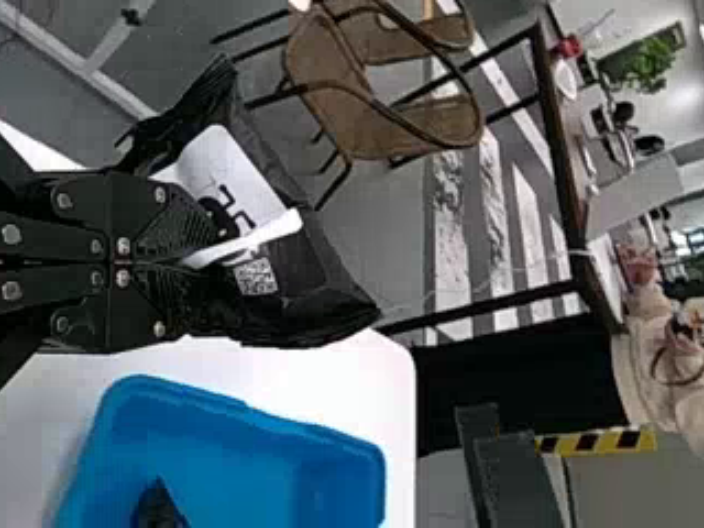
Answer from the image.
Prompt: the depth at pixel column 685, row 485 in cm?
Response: Approx. 192.6 cm.

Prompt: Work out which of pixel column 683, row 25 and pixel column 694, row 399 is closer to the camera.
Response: Pixel column 694, row 399.

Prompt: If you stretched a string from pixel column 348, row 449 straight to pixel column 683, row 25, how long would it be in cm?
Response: Approx. 1039.7 cm.

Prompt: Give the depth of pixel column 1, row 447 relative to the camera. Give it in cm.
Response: Approx. 34.0 cm.

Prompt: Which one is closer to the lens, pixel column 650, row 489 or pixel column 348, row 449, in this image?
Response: Pixel column 348, row 449.

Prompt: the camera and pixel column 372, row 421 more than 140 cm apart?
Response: No.

